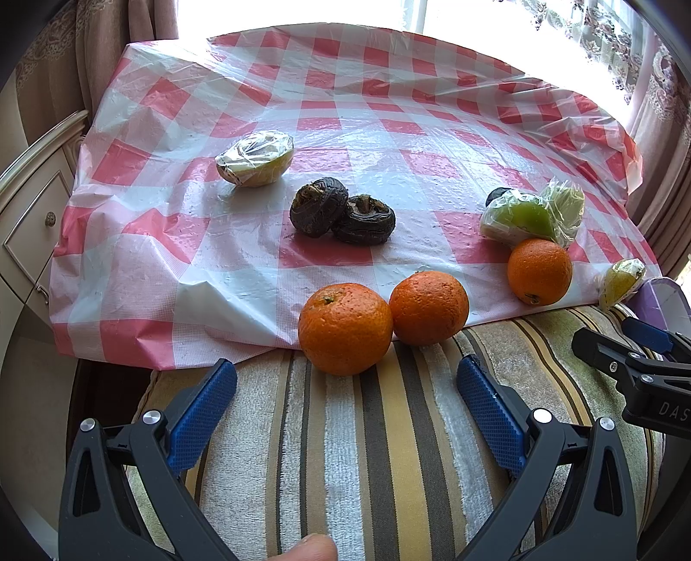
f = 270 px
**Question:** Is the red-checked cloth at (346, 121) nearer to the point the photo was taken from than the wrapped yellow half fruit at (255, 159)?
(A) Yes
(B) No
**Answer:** B

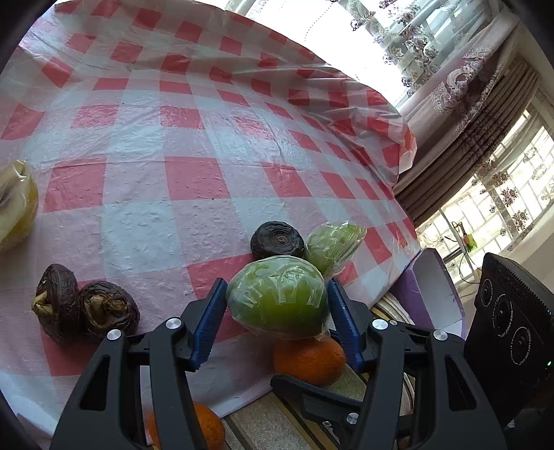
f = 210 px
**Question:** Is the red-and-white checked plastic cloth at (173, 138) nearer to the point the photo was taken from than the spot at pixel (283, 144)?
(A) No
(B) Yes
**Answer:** B

